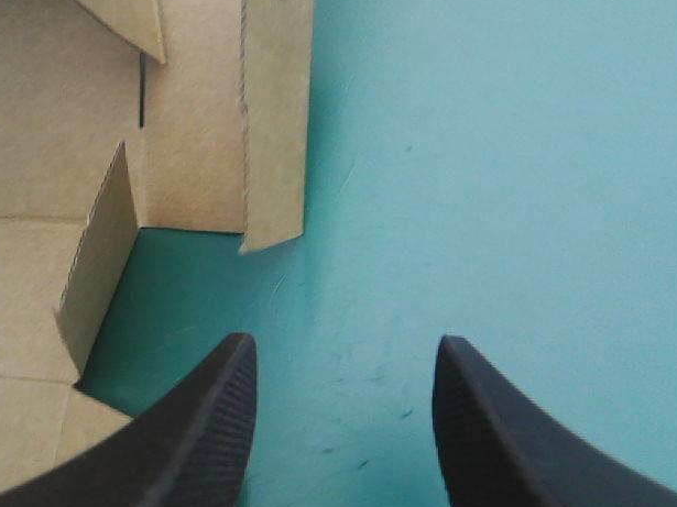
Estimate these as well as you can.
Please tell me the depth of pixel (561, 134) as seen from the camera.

The camera is separated from pixel (561, 134) by 334 mm.

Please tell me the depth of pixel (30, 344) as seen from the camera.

The camera is separated from pixel (30, 344) by 310 mm.

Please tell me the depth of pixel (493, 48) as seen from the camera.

The camera is separated from pixel (493, 48) by 357 mm.

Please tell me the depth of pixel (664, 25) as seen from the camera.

The camera is separated from pixel (664, 25) by 352 mm.

